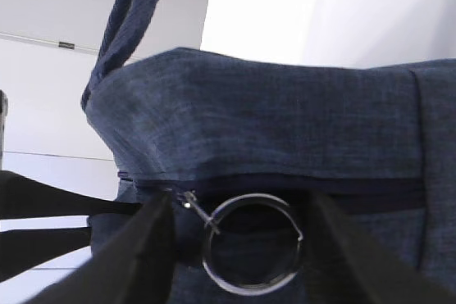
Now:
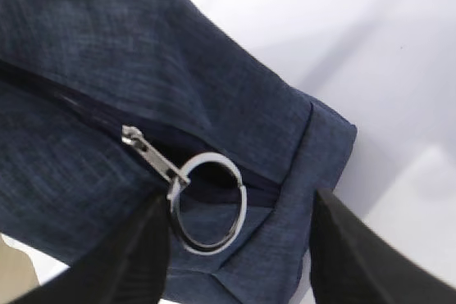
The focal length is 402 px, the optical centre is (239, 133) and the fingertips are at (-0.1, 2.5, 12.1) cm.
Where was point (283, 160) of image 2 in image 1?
[405, 150]
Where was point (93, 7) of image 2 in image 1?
[144, 107]
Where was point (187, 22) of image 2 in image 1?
[214, 73]
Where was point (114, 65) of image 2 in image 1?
[176, 144]
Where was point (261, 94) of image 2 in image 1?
[330, 97]
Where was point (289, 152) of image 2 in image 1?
[410, 137]
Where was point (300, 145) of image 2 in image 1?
[422, 124]
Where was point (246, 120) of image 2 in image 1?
[328, 130]
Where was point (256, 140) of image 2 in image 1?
[354, 145]
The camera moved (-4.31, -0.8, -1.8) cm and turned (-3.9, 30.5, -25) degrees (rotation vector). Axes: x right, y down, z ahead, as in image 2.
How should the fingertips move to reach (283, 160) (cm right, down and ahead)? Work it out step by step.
Same point in image 1: (405, 150)
Lens distortion: small
With the camera's turn undone = (405, 150) rotated by (3.9, -30.5, 25) degrees = (173, 142)
Shift in x = 173 - 283 = -110 px
Pixels from centre = 173 - 239 = -66 px
Depth = (focal length * move right - pixels from centre * move ahead) / shift = (402 * (-4.31) - (-66) * (-1.8)) / (-110) = (-1732.62 - 118.8) / (-110) = -1851.42 / (-110) = 16.8 cm
Right of the camera = (x - centre x) * depth / focal length = (283 - 239) * 16.8 / 402 = 1.8 cm
Down from the camera = (y - centre y) * depth / focal length = (160 - 133) * 16.8 / 402 = 1.1 cm
From the fingertips = (right, down, depth) - fingertips = (1.8, 1.1, 16.8) - (-0.1, 2.5, 12.1) = (1.9, -1.4, 4.7) cm
If I closed now, would that point be between the fingertips? no
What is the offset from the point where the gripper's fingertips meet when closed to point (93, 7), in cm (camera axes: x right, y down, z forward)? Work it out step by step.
Same point in image 1: (144, 107)
Lens distortion: small
With the camera's turn undone = (144, 107) rotated by (3.9, -30.5, 25) degrees = (-102, -42)
Shift in x = -102 - 93 = -195 px
Pixels from centre = -102 - 239 = -341 px
Depth = (focal length * move right - pixels from centre * move ahead) / shift = (402 * (-4.31) - (-341) * (-1.8)) / (-195) = (-1732.62 - 613.8) / (-195) = -2346.42 / (-195) = 12.0 cm
Right of the camera = (x - centre x) * depth / focal length = (93 - 239) * 12.0 / 402 = -4.4 cm
Down from the camera = (y - centre y) * depth / focal length = (7 - 133) * 12.0 / 402 = -3.8 cm
From the fingertips = (right, down, depth) - fingertips = (-4.4, -3.8, 12.0) - (-0.1, 2.5, 12.1) = (-4.3, -6.3, -0.1) cm
If I closed now, would that point be between the fingertips? no
